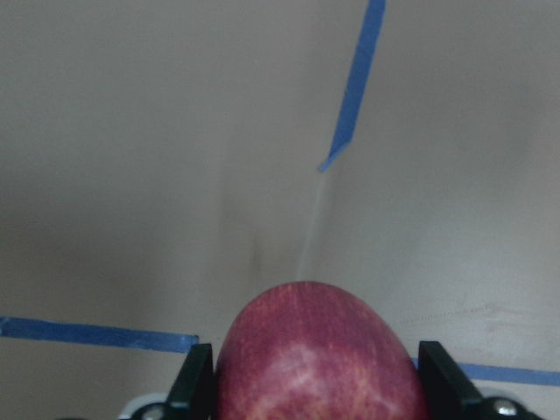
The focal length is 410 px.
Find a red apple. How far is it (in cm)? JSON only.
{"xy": [308, 352], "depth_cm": 11.6}
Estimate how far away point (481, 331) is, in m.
0.244
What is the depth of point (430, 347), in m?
0.142
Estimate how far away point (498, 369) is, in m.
0.252
